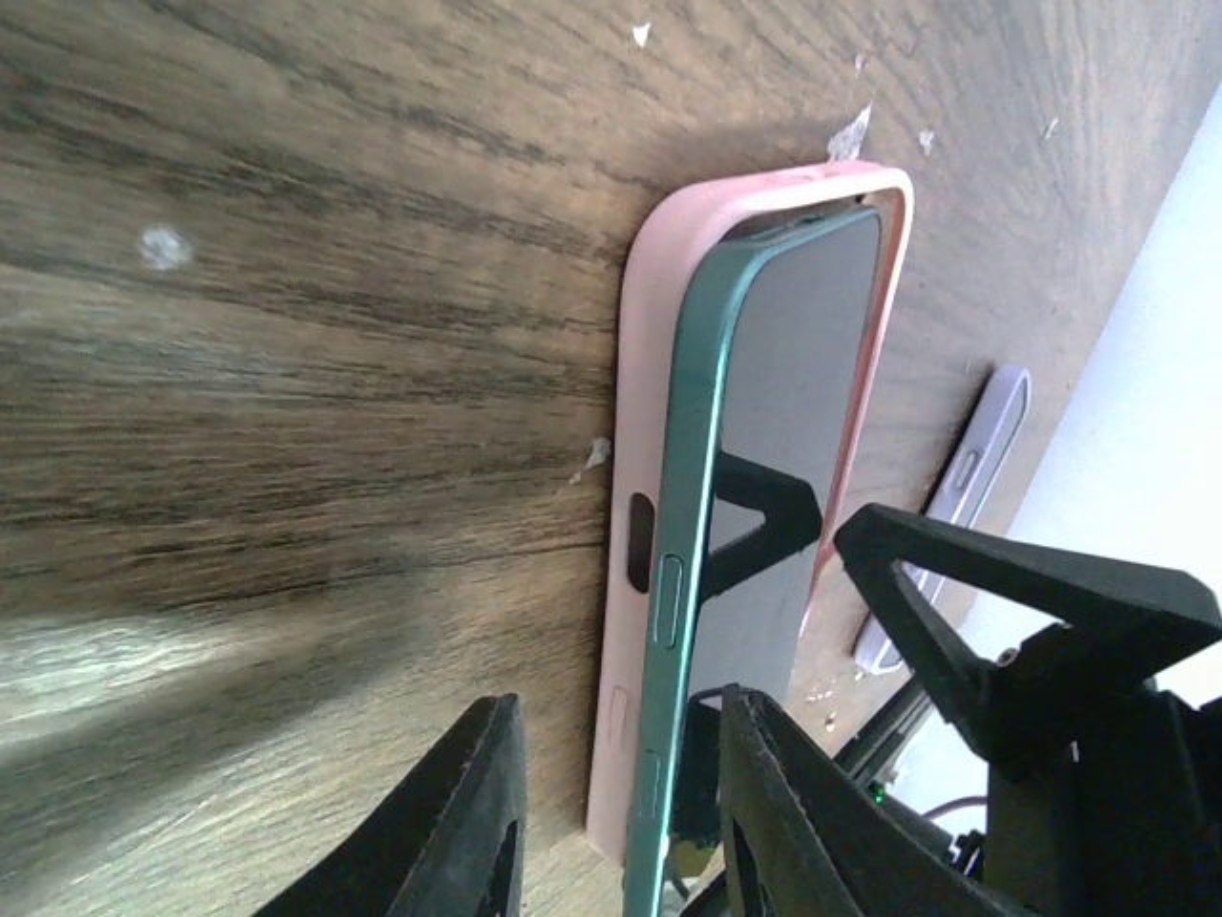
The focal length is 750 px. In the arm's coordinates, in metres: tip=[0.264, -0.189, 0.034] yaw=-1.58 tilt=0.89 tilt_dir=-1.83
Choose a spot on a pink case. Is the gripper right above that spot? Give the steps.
Pink case: at (697, 214)
Spot straight below the gripper: (474, 630)
Offset right in the image ≈ 0.037 m
Offset up in the image ≈ 0.054 m
Image right, in the arm's axes = (cos(yaw), sin(yaw)) = (cos(-1.58), sin(-1.58)) = (-0.009, -1.000)
Image up, in the arm's axes = (-sin(yaw), cos(yaw)) = (1.000, -0.009)
Move = offset right × image right + offset up × image up = 0.037 × (-0.009, -1.000) + 0.054 × (1.000, -0.009) = (0.054, -0.037) m
Target = tip + move = (0.264, -0.189) + (0.054, -0.037) = (0.318, -0.226) m
Length of the move = √(0.054² + (-0.037)²) = 0.065 m
Lined up (within 0.02 m)? 0.065 ≥ 0.02, so no
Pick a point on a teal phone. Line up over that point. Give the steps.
Teal phone: at (774, 316)
Spot straight below the gripper: (474, 630)
Offset right in the image ≈ 0.044 m
Offset up in the image ≈ 0.039 m
Image right, in the arm's axes = (cos(yaw), sin(yaw)) = (cos(-1.58), sin(-1.58)) = (-0.009, -1.000)
Image up, in the arm's axes = (-sin(yaw), cos(yaw)) = (1.000, -0.009)
Move = offset right × image right + offset up × image up = 0.044 × (-0.009, -1.000) + 0.039 × (1.000, -0.009) = (0.039, -0.044) m
Target = tip + move = (0.264, -0.189) + (0.039, -0.044) = (0.303, -0.233) m
Length of the move = √(0.039² + (-0.044)²) = 0.059 m
Lined up already (within 0.02 m)? 0.059 ≥ 0.02, so no
